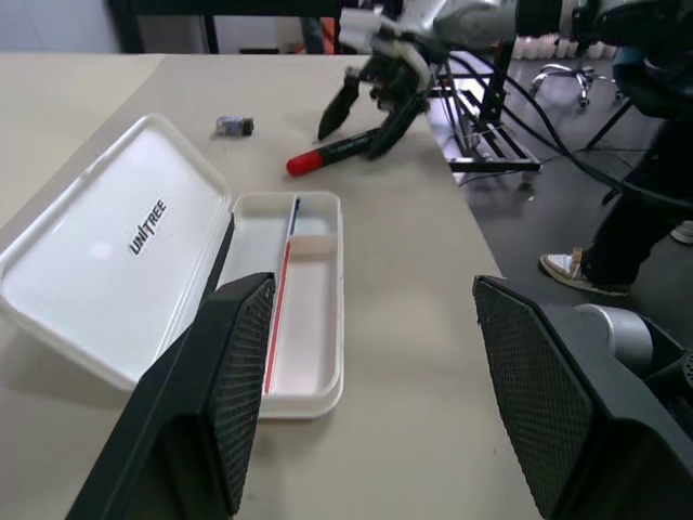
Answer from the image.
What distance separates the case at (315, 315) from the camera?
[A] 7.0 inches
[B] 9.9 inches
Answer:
[B] 9.9 inches
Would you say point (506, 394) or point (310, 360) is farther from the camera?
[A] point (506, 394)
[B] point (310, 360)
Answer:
[B] point (310, 360)
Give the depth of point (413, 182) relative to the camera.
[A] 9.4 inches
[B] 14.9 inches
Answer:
[B] 14.9 inches
